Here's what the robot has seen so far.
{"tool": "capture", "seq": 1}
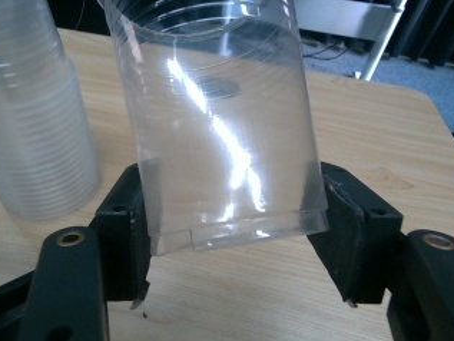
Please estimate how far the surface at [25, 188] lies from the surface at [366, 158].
0.277 meters
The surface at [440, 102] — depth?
1.661 meters
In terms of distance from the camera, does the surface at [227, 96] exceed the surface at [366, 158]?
No
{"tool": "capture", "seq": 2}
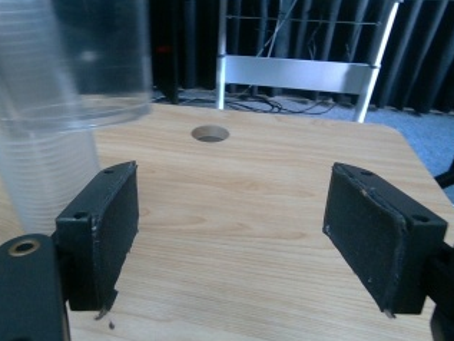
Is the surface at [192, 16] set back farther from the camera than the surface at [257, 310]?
Yes
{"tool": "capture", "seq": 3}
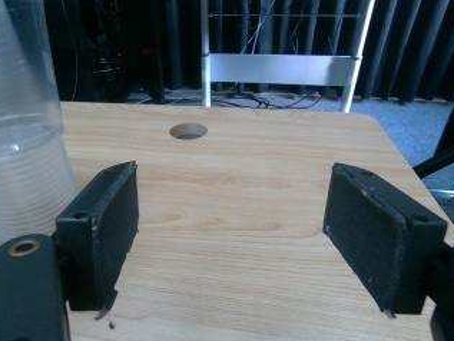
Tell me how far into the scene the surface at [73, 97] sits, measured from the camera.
1.500 meters
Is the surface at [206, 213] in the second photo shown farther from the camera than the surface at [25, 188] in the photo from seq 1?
Yes
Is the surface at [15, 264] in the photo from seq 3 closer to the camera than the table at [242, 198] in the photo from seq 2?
Yes
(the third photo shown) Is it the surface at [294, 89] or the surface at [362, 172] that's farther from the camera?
The surface at [294, 89]
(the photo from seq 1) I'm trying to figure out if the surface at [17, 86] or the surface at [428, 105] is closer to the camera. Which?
The surface at [17, 86]
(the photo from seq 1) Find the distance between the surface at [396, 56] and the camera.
2.005 meters
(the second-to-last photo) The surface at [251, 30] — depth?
1.957 meters
